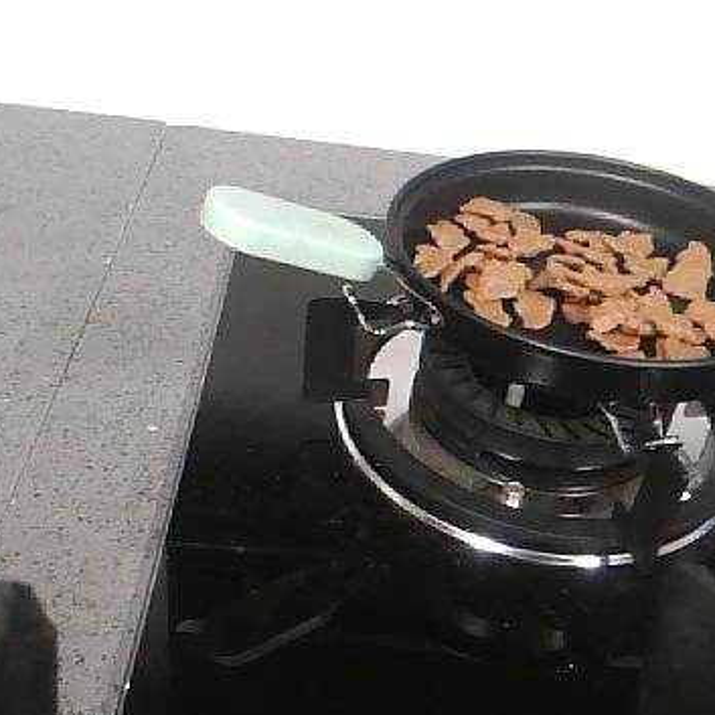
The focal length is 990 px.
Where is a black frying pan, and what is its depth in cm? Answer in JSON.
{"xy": [568, 191], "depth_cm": 45.4}
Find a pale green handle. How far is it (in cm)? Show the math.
Pixel: (270, 227)
Edge pixels: (201, 208), (380, 260)
Size in the image = sqrt((380 - 201)**2 + (260 - 208)**2) = 186 px
Physical size ~ 6.1 cm
Distance = focal length * physical size / size in the image = 990 * 6.1 / 186 = 32.5 cm
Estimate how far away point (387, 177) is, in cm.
61.4
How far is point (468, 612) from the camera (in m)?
0.352
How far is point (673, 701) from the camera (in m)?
0.101
